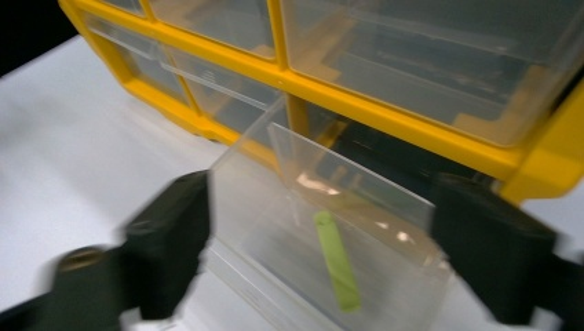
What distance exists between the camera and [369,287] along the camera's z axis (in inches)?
8.10

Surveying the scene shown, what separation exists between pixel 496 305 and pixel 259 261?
0.584 feet

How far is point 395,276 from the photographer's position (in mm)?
208

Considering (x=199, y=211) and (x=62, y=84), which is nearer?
(x=199, y=211)

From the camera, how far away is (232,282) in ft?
0.42

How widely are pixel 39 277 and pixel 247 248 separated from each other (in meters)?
0.17

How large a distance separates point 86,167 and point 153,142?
0.07 metres

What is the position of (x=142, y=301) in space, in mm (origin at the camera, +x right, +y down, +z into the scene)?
(-32, 29, 63)

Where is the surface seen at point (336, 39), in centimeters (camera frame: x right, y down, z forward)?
(2.0, -5.5, 13.1)

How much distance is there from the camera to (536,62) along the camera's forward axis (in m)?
0.09

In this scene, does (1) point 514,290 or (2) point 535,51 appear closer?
(1) point 514,290

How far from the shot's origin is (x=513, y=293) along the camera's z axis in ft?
0.21

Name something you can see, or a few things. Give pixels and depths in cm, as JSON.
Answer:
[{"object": "slim green strip", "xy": [336, 261], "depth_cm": 19.0}]

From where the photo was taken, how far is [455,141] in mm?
127

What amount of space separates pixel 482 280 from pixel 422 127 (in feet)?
0.25

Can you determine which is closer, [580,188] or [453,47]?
[453,47]

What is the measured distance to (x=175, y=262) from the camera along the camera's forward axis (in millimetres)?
67

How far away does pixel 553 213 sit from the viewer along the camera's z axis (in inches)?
8.67
